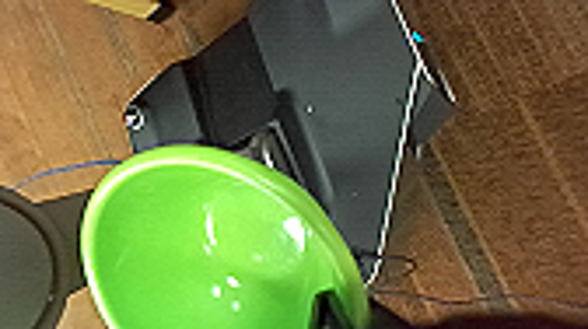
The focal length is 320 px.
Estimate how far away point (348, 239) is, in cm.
48.8
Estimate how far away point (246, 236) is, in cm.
17.1
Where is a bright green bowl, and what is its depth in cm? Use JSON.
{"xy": [215, 250], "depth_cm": 17.6}
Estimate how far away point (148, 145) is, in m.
0.729
